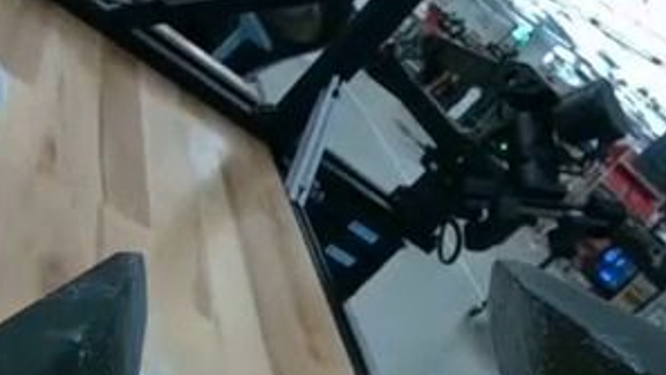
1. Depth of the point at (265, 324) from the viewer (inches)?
20 inches, roughly.
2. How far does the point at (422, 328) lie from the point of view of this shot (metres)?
About 3.39 metres.
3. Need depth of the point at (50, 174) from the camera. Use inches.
It's about 18 inches away.
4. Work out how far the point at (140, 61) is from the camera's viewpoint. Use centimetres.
It's 73 centimetres away.
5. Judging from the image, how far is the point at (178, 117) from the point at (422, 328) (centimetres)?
My estimate is 285 centimetres.
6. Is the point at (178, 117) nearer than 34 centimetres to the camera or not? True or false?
false
